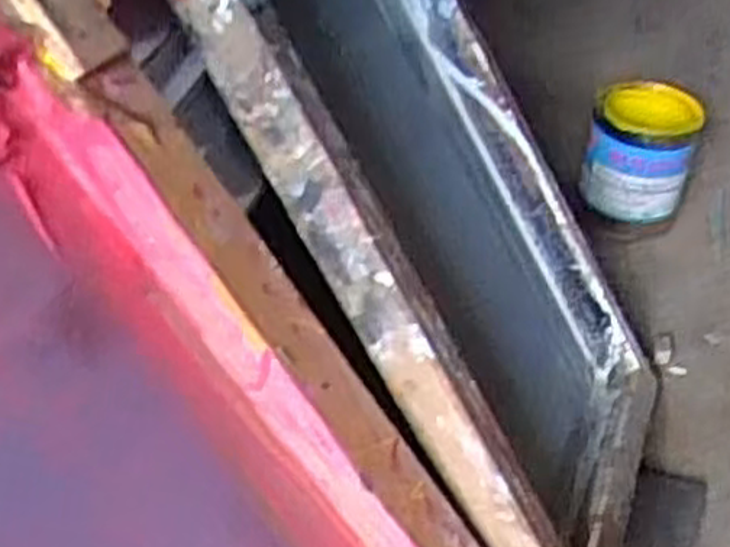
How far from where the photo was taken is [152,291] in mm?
489

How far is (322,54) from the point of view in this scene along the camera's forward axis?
72.3cm

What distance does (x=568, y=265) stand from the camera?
33.30 inches

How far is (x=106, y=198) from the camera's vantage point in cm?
47.6

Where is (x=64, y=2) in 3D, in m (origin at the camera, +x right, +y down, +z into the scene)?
(-0.123, -0.111, 0.451)

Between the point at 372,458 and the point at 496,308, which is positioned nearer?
the point at 372,458

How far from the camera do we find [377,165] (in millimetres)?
759

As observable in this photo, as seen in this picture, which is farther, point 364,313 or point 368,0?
point 368,0

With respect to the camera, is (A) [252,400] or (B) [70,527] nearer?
(B) [70,527]

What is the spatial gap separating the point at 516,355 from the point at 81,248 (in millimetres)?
431

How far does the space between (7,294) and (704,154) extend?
0.95 metres

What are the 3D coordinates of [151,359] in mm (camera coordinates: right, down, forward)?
(-96, 39, 482)

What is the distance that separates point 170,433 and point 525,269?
16.44 inches

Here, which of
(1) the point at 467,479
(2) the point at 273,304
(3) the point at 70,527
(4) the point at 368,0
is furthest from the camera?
(4) the point at 368,0

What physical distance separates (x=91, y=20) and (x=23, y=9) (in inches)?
1.07

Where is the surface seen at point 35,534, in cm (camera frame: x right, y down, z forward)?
(-13.2, 10.6, 42.6)

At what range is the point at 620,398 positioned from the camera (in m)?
0.82

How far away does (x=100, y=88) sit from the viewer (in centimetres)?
45.9

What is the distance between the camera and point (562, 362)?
2.735 feet

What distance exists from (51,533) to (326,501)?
0.14m

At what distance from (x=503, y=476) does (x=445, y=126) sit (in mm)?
326

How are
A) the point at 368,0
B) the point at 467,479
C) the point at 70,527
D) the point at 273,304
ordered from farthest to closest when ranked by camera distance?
1. the point at 368,0
2. the point at 467,479
3. the point at 273,304
4. the point at 70,527

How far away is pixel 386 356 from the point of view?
0.55 m
